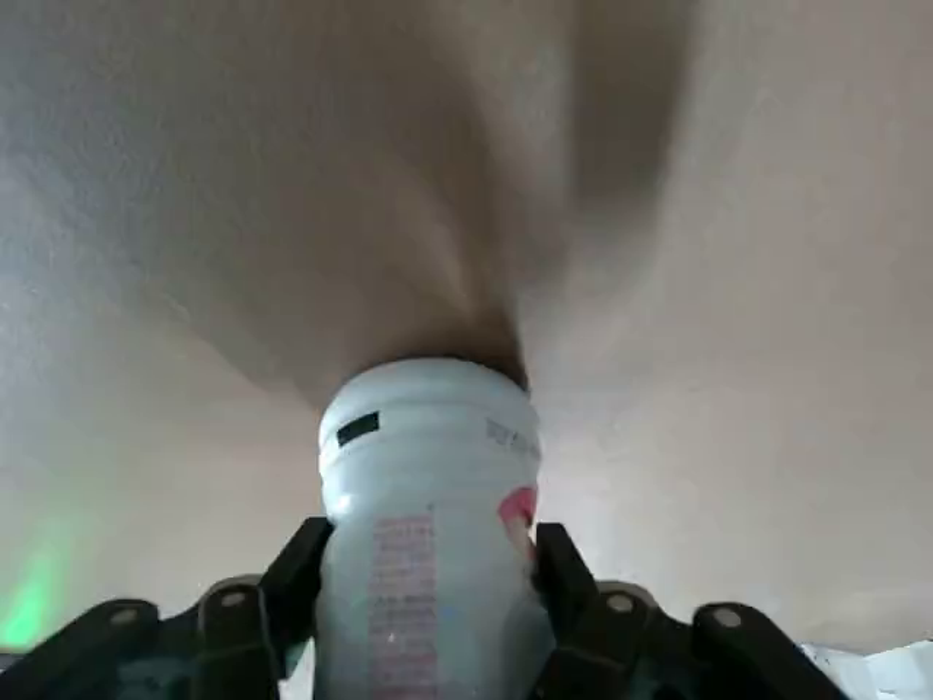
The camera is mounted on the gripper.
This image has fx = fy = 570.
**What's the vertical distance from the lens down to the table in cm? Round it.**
9cm

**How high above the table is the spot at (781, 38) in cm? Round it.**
0cm

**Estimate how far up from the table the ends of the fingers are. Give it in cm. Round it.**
4cm

